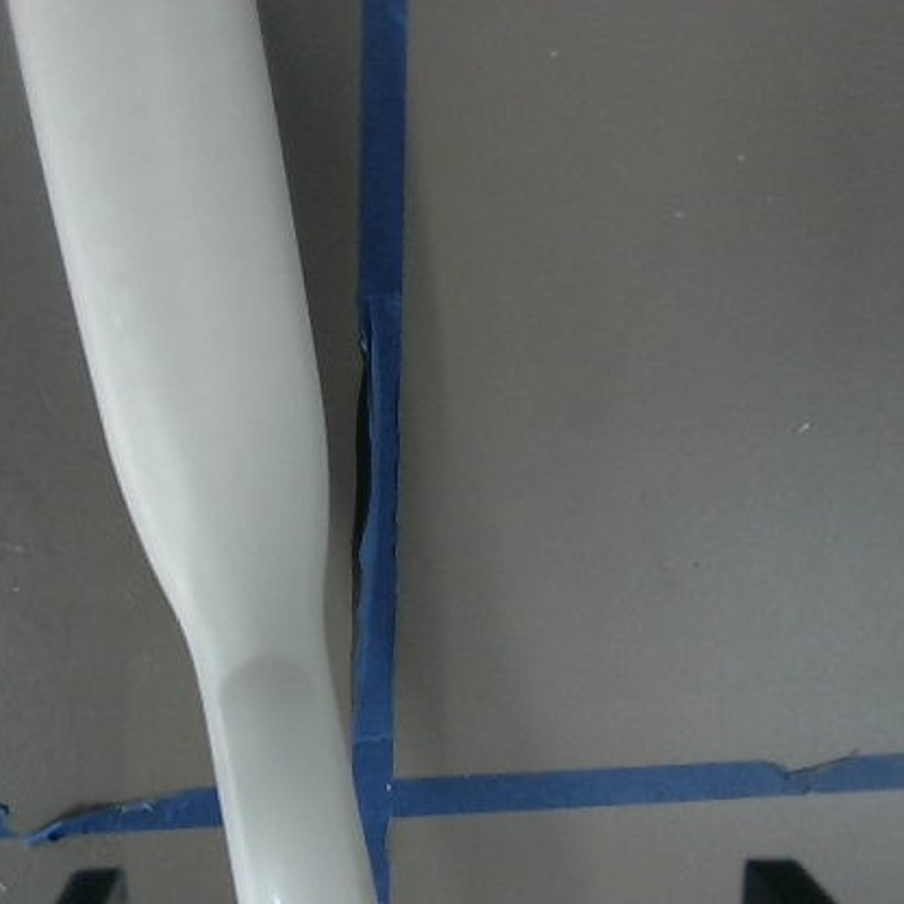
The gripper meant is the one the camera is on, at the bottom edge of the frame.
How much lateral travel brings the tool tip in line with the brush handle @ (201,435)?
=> 3.8 centimeters to the left.
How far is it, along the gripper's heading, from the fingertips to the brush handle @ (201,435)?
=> About 1.6 centimeters.
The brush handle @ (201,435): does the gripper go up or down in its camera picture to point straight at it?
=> Up.
